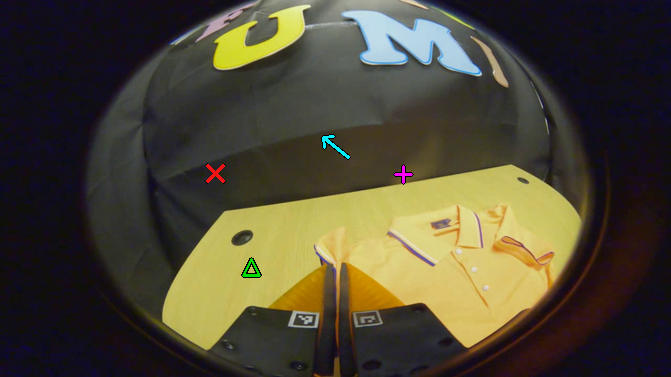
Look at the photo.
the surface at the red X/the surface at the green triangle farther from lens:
The surface at the red X.
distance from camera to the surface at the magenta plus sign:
16 inches.
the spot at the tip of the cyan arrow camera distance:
15 inches.
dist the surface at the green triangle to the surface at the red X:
15 inches.
